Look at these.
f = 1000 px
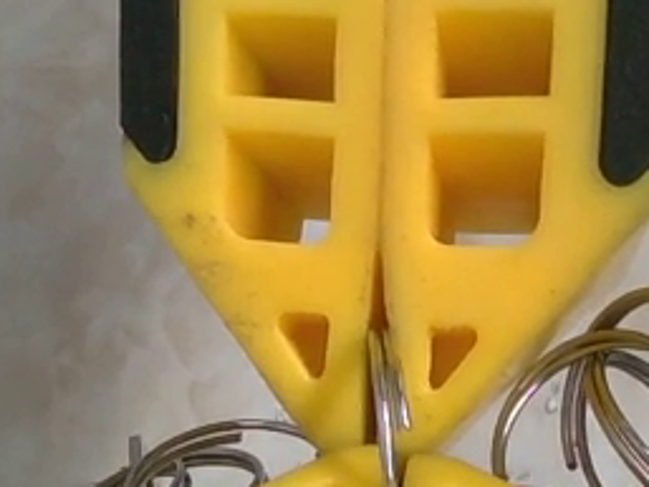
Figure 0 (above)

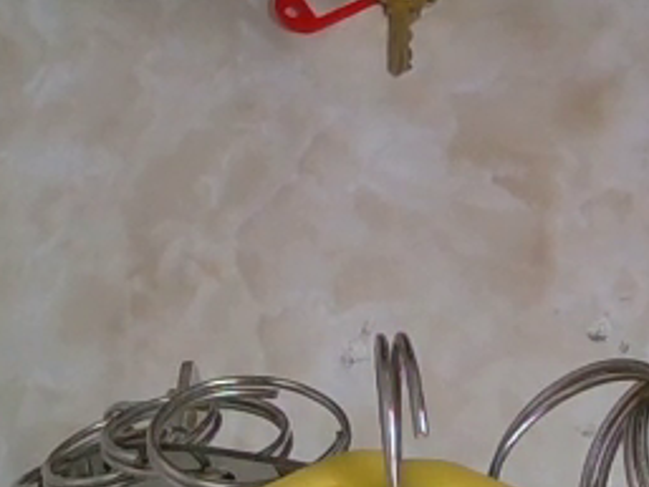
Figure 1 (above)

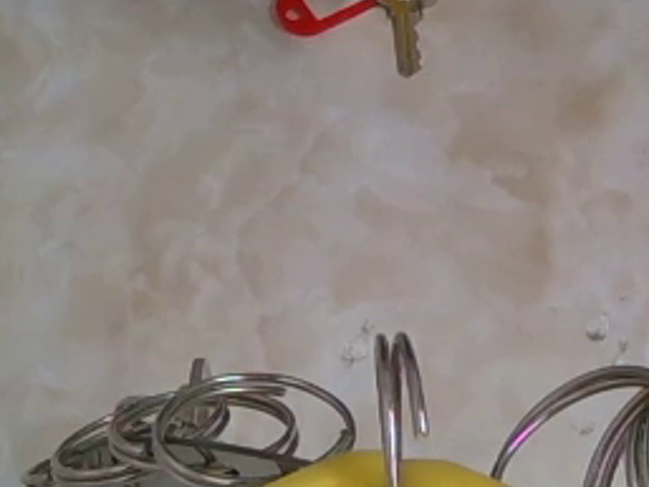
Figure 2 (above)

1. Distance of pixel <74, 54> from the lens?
roughly 36.4 cm
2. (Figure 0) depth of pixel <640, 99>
roughly 8.6 cm
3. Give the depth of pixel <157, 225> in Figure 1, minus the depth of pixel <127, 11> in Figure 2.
-5.1 cm
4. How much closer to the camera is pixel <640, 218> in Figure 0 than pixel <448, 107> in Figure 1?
25.1 cm
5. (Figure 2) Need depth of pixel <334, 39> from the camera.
roughly 36.1 cm
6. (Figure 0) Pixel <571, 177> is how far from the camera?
roughly 8.8 cm
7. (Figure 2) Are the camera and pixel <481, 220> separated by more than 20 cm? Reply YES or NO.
YES
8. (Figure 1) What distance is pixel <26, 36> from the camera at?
roughly 36.6 cm
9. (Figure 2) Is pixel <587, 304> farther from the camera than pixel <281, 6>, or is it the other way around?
pixel <281, 6>
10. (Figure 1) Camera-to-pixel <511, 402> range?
roughly 28.5 cm
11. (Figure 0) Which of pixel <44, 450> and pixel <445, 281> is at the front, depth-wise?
pixel <445, 281>
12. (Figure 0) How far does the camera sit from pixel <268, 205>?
roughly 10.4 cm
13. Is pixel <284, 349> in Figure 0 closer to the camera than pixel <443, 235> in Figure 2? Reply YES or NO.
YES
